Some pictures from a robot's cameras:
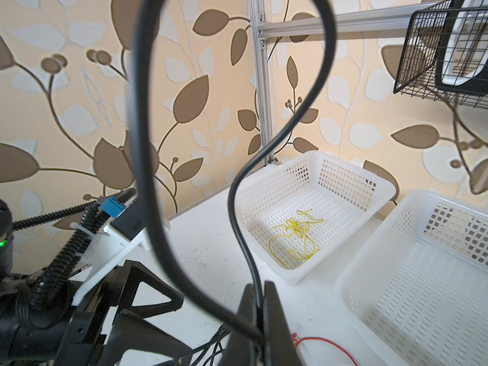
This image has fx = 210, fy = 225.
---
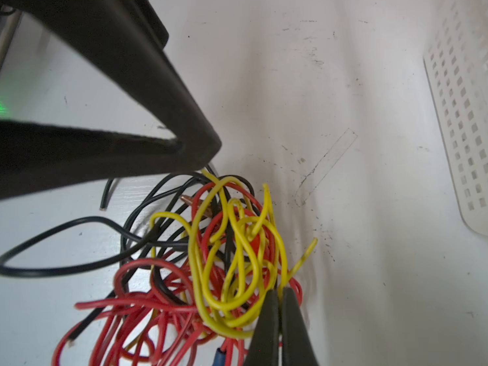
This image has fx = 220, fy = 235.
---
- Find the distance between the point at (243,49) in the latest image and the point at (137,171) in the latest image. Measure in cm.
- about 20.5 cm
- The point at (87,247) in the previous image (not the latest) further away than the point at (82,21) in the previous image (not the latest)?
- no
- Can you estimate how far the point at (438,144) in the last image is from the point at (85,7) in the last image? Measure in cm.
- about 26.6 cm
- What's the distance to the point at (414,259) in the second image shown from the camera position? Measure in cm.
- about 16.5 cm
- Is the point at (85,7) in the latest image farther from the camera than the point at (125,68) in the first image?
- no
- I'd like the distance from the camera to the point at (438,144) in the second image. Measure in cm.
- about 19.1 cm
